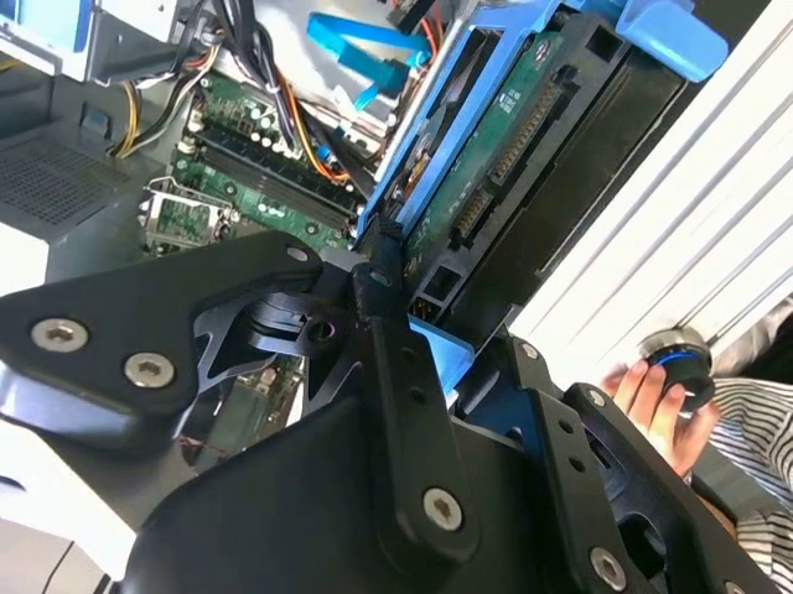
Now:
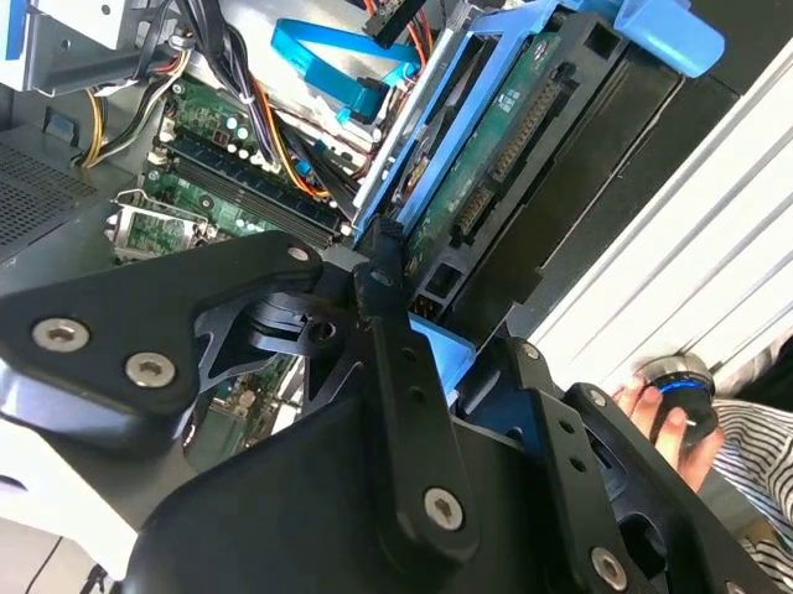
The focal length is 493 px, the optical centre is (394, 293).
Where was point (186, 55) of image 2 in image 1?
[214, 51]
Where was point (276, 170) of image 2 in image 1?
[297, 156]
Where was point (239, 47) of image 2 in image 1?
[266, 42]
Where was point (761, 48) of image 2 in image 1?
[731, 29]
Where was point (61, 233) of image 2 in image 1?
[102, 215]
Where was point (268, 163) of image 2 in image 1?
[289, 150]
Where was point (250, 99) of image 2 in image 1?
[276, 89]
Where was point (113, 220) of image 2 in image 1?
[145, 206]
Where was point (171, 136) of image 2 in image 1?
[200, 126]
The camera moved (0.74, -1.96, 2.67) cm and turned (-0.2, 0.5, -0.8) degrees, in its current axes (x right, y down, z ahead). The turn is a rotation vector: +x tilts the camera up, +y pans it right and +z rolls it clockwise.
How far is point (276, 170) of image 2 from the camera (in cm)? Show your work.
Match in image 1: (297, 156)
Lens distortion: small
With the camera's turn undone = (297, 156) rotated by (0.2, -0.5, 0.8) degrees = (294, 153)
Disparity in x = 294 - 276 = 18 px
Pixels from centre = 294 - 394 = -100 px
Depth = (focal length × move right - pixels from centre × move ahead) / disparity = (493 × 0.74 - (-100) × 2.67) / 18 = (364.82 - (-267)) / 18 = 631.82 / 18 = 35.1 cm
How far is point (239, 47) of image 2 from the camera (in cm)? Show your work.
Match in image 1: (266, 42)
Lens distortion: small
With the camera's turn undone = (266, 42) rotated by (0.2, -0.5, 0.8) degrees = (265, 37)
Disparity in x = 265 - 239 = 26 px
Pixels from centre = 265 - 394 = -129 px
Depth = (focal length × move right - pixels from centre × move ahead) / disparity = (493 × 0.74 - (-129) × 2.67) / 26 = (364.82 - (-344.43)) / 26 = 709.25 / 26 = 27.3 cm
